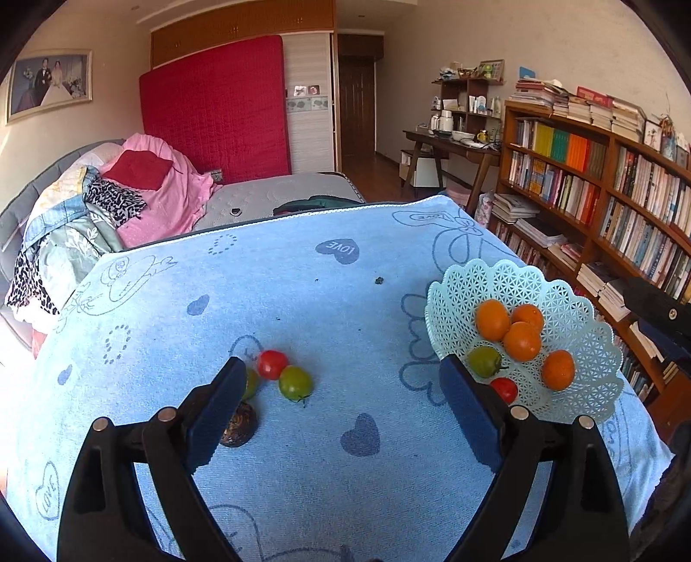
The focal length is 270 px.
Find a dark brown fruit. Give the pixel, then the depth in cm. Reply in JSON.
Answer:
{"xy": [237, 425], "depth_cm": 16.9}

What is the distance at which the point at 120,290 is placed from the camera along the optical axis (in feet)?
1.046

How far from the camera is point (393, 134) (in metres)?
3.869

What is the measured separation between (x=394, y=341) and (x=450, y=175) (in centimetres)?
264.6

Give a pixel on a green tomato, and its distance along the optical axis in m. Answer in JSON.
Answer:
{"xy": [484, 360], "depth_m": 0.195}

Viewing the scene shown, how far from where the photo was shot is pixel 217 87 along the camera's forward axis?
6.760ft

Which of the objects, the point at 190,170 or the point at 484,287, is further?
the point at 190,170

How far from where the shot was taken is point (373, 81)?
420.7 centimetres

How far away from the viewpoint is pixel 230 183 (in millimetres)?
2669

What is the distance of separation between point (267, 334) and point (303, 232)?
231 mm

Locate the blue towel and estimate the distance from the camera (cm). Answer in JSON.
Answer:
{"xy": [302, 280], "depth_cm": 34.0}

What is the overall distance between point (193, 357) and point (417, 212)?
463 millimetres

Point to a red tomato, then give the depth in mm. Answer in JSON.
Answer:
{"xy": [505, 388], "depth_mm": 173}

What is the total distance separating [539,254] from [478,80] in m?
1.498

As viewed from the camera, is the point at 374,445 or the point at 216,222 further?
the point at 216,222

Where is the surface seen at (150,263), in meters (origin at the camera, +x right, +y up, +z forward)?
(-0.342, 0.040, 0.383)

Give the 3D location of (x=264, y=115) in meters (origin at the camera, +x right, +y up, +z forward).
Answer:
(-0.850, 1.842, 2.367)

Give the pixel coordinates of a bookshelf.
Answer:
(604, 186)

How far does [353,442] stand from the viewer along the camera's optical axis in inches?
7.10

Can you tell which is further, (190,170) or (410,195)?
(410,195)

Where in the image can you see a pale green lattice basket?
[578, 312]

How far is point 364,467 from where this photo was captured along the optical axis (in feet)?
0.535

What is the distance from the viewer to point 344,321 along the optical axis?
283 mm
